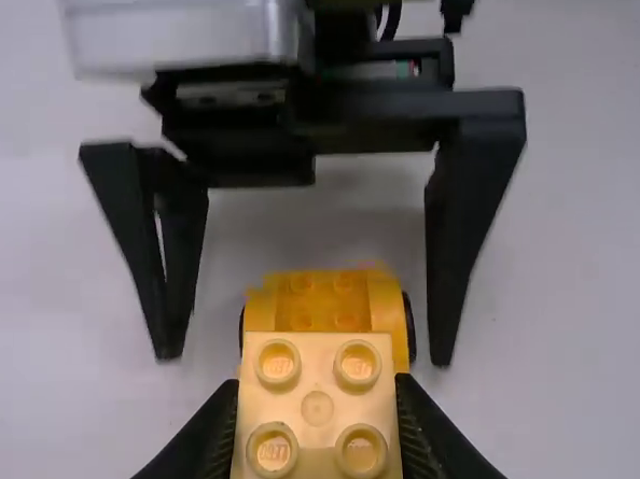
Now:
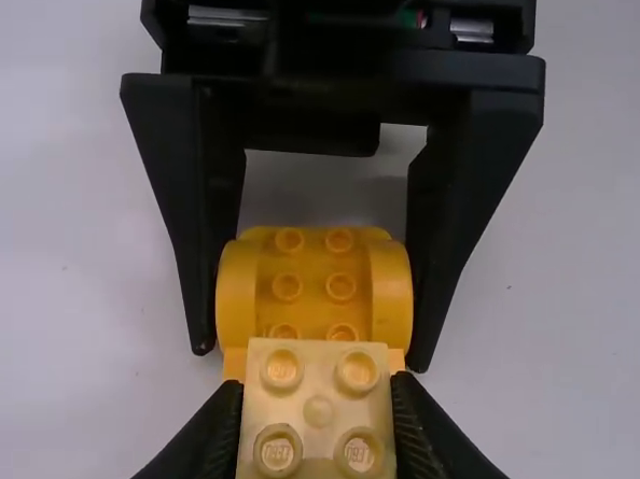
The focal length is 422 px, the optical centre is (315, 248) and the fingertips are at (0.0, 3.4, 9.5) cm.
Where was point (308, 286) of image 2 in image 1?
[319, 320]
